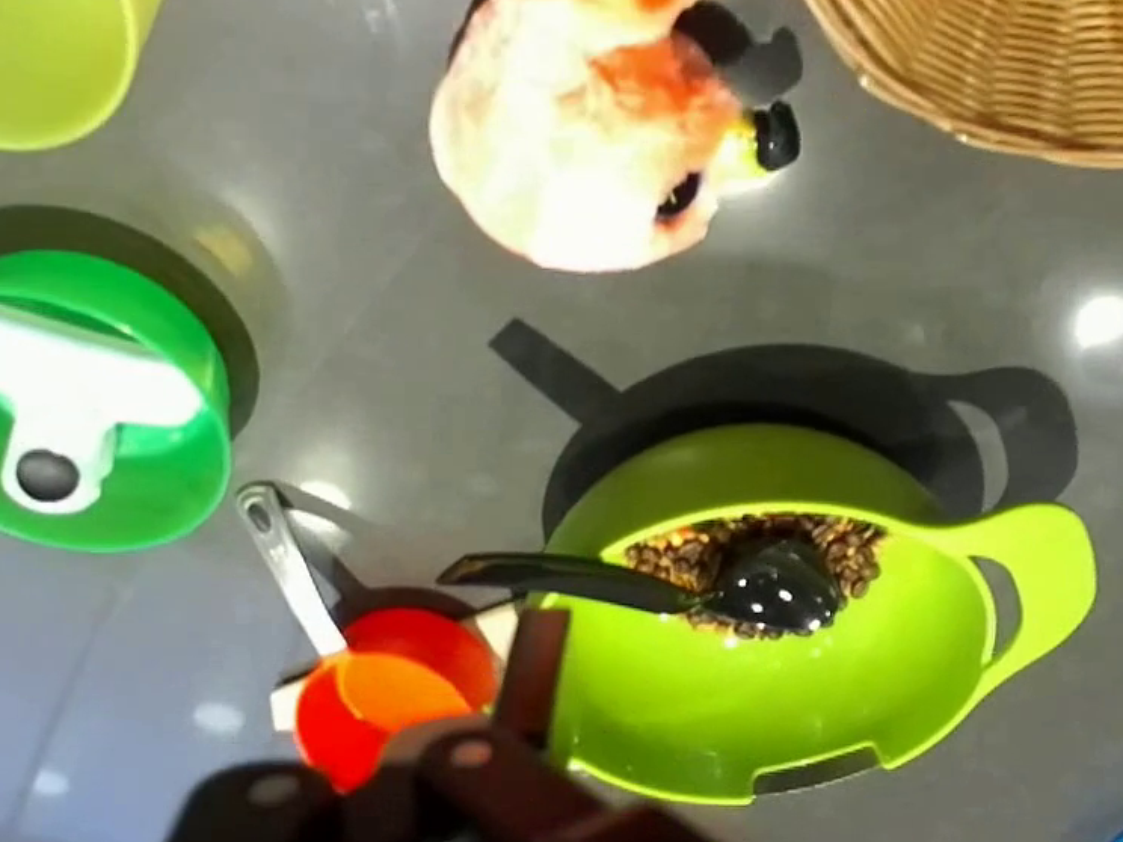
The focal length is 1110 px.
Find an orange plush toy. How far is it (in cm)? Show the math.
Position in the image: (599, 136)
Edge pixels: (430, 133), (797, 133)
Apparent span = 797 − 430 = 367 px
Actual span ≈ 10.4 cm
Depth = focal length × actual span ÷ apparent span = 1110 × 10.4 ÷ 367 = 31.5 cm
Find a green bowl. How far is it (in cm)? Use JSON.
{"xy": [701, 709], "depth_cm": 52.2}
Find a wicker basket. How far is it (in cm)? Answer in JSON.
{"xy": [1083, 80], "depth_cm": 32.8}
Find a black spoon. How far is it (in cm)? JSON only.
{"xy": [773, 589], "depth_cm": 46.8}
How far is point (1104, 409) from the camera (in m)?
0.456
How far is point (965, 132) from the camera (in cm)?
31.1
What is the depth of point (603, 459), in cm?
46.5
